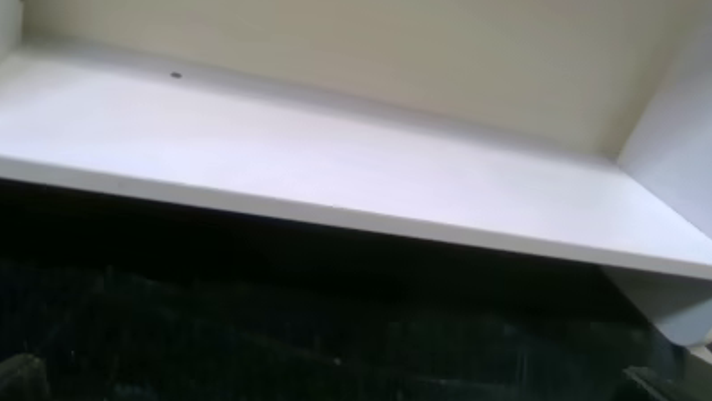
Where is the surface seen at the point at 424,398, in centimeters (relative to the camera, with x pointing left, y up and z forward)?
(-3.9, -11.2, 33.3)

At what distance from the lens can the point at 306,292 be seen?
38.0cm

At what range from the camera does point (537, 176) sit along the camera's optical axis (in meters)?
0.466

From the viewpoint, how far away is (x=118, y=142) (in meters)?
0.309

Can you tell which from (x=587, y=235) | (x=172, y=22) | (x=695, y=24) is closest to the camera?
(x=587, y=235)

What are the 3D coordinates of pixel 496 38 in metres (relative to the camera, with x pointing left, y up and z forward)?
(-0.125, 0.145, 0.524)

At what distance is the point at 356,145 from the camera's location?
0.405 meters

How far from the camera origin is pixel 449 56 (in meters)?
0.525

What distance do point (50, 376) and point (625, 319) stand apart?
408 mm

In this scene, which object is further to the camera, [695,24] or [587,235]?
[695,24]

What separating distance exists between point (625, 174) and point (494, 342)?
0.263 metres

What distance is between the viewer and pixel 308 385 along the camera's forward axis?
316 millimetres

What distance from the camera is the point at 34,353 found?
27.9cm

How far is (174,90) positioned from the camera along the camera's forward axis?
402 mm

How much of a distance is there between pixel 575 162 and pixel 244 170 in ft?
1.104

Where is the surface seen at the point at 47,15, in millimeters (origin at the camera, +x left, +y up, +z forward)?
(239, 144, 439)

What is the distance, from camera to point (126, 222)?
38.4 cm

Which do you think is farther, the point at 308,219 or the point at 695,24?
the point at 695,24

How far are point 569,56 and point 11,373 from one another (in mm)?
548

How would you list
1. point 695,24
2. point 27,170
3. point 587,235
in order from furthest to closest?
1. point 695,24
2. point 587,235
3. point 27,170

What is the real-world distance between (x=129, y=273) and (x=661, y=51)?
509mm

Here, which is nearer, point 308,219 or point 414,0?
point 308,219

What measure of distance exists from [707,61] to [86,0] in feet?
1.687
